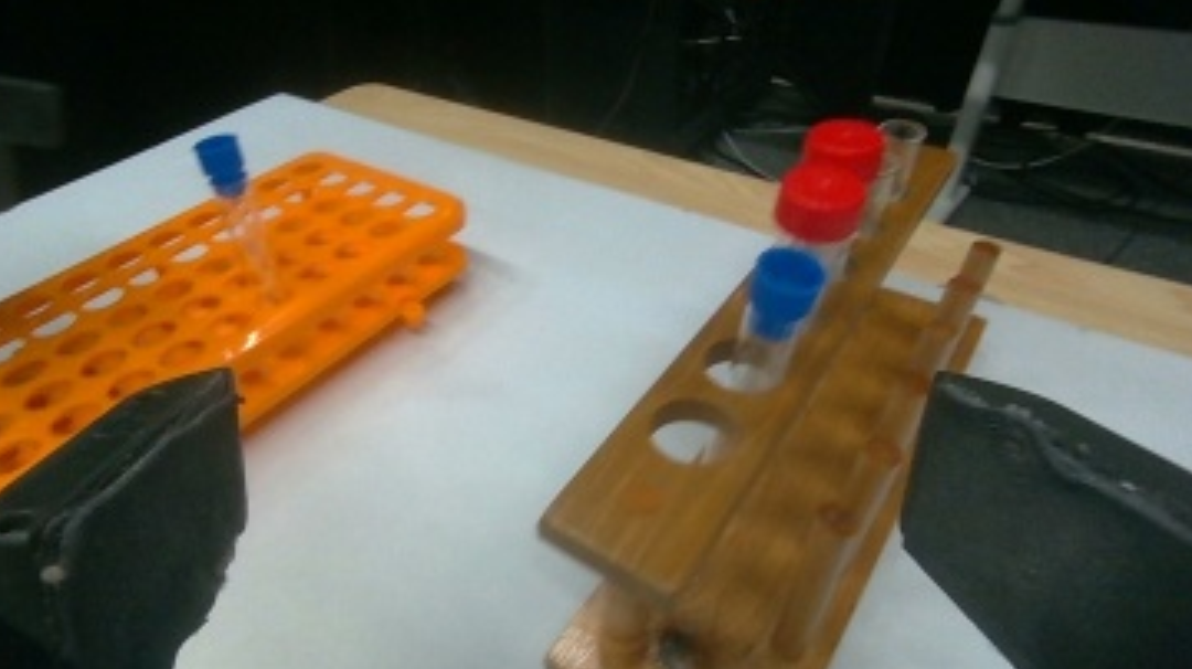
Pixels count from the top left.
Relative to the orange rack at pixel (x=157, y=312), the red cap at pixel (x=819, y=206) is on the right in the image.
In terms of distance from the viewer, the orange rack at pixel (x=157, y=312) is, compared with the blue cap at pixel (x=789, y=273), farther.
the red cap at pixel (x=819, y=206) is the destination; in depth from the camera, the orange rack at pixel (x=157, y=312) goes closer
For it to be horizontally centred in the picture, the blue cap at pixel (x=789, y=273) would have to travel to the left.
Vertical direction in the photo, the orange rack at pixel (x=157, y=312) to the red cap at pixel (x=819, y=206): up.
